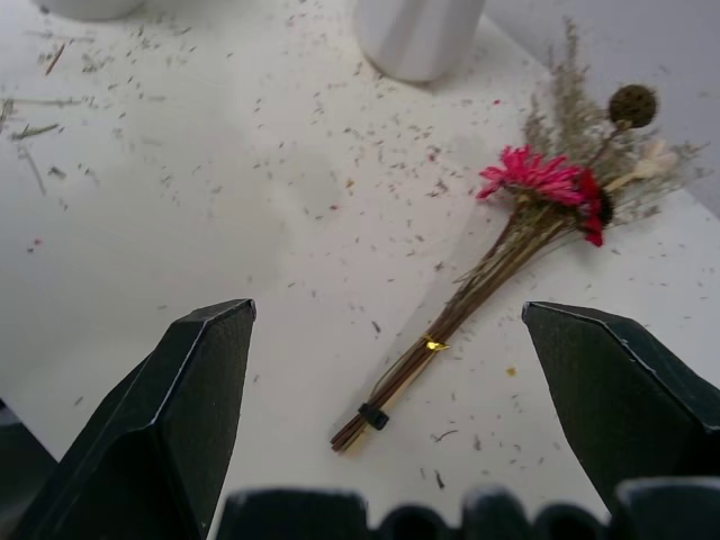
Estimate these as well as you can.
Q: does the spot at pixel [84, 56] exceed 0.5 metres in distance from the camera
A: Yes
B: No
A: B: No
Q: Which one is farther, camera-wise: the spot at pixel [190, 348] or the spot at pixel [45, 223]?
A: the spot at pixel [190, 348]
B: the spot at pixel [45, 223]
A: B: the spot at pixel [45, 223]
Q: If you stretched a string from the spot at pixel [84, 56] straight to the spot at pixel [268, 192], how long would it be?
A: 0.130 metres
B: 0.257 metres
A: A: 0.130 metres
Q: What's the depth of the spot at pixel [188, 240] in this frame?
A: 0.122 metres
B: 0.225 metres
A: B: 0.225 metres
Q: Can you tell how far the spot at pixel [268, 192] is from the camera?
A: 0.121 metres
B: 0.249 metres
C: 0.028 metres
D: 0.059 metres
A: B: 0.249 metres
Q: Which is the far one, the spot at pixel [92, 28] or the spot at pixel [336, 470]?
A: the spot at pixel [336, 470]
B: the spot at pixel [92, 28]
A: B: the spot at pixel [92, 28]
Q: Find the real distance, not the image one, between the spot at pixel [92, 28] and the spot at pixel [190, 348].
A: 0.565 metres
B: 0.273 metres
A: B: 0.273 metres
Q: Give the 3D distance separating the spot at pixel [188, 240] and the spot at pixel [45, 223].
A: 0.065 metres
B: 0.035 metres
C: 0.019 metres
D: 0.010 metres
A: A: 0.065 metres
